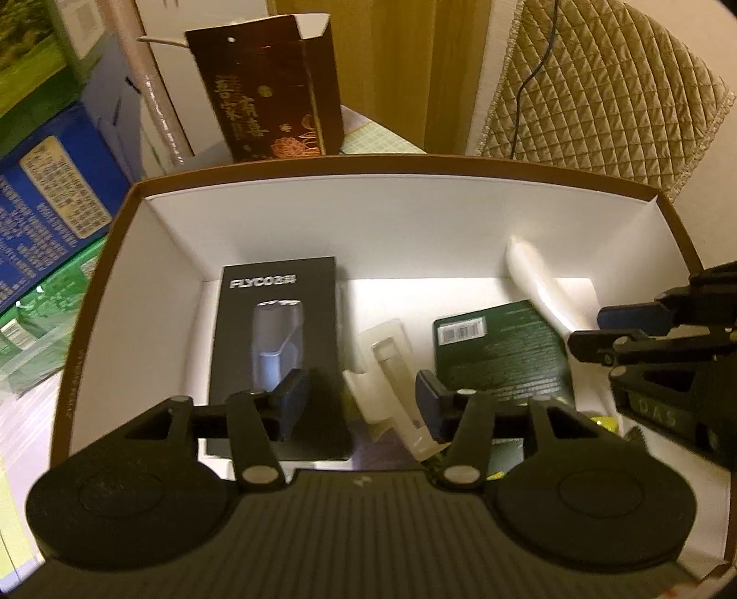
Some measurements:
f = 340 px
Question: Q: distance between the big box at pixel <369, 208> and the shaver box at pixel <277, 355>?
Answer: My estimate is 0.099m.

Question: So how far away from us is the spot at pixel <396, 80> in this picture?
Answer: About 0.506m from the camera.

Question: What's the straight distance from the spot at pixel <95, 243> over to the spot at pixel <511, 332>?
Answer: About 0.281m, straight-line.

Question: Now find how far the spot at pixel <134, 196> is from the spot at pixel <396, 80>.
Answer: Looks like 0.503m.

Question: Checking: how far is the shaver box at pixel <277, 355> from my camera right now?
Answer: The shaver box at pixel <277, 355> sits about 0.189m away.

